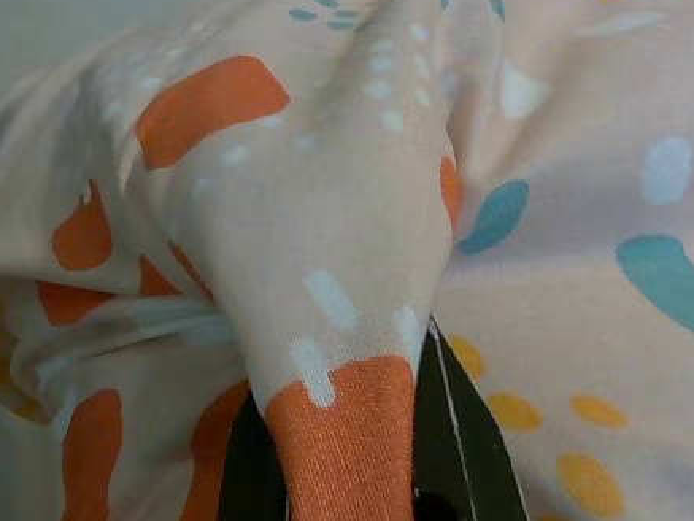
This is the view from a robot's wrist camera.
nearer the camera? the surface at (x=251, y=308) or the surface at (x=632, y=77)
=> the surface at (x=251, y=308)
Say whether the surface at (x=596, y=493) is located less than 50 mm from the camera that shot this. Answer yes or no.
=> no
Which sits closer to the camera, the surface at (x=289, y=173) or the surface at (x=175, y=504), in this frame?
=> the surface at (x=289, y=173)
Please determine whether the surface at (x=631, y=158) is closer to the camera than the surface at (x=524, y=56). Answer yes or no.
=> yes
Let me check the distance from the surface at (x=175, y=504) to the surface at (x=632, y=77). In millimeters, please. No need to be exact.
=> approx. 118 mm
